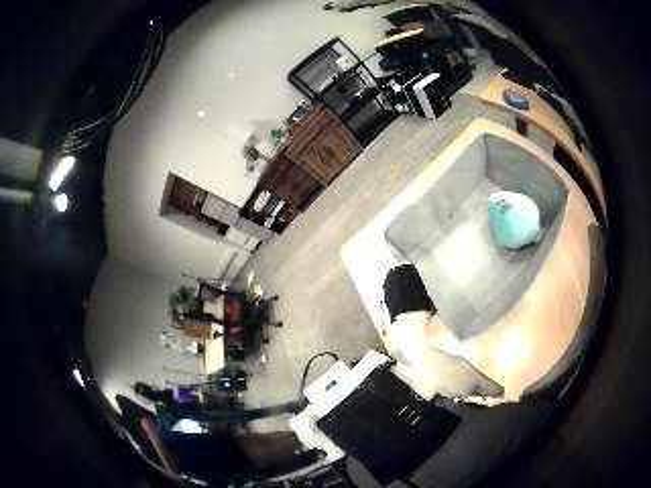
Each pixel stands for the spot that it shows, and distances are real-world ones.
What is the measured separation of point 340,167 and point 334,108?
0.921 metres

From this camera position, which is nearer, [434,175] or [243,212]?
[434,175]

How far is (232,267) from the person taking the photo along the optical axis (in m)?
3.492

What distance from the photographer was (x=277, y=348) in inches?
66.41

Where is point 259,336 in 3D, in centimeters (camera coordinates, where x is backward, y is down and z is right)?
(-204.7, 148.7, -99.3)

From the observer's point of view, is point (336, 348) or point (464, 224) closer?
point (464, 224)

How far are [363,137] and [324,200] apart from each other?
3.952ft

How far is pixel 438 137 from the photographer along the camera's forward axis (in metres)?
1.197

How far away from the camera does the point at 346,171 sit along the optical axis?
83.52 inches

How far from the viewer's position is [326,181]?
7.326 ft

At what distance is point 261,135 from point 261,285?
2424 mm

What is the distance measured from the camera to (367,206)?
5.219ft

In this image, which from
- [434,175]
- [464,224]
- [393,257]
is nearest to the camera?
[393,257]

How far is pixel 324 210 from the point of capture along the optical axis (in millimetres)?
2129

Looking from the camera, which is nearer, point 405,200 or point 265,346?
point 405,200

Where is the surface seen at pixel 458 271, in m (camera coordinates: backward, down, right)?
(-0.267, 0.068, 0.297)

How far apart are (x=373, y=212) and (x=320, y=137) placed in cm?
121.4

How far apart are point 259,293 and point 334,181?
88.56 inches

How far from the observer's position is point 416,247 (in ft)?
1.170

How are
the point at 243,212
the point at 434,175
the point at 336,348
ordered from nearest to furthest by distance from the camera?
the point at 434,175 → the point at 336,348 → the point at 243,212

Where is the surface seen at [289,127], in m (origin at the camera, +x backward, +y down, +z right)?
(-1.767, -1.533, -0.454)

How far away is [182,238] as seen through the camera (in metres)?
2.513

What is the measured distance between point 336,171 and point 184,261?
3917 mm
